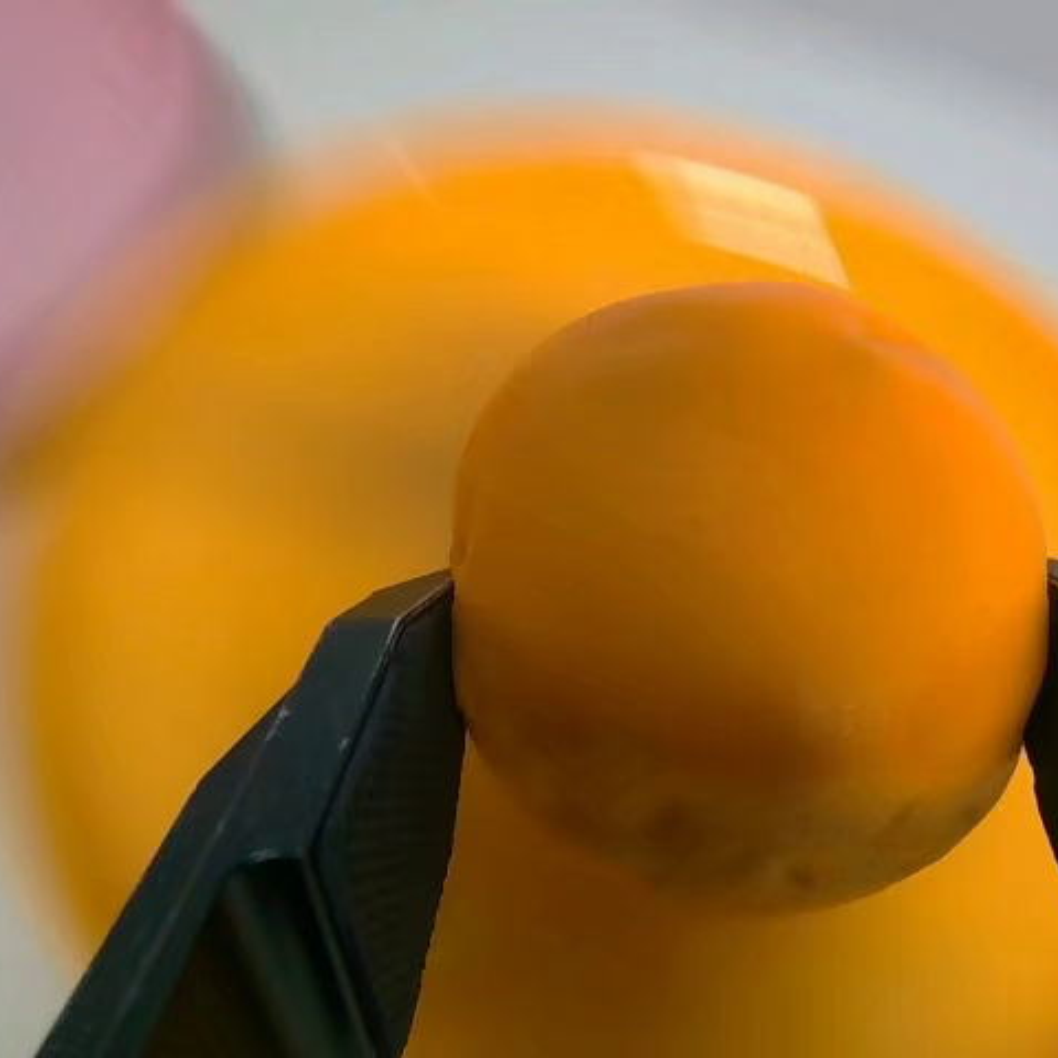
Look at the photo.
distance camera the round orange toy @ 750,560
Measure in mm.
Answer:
72
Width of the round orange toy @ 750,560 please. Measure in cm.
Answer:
5.6
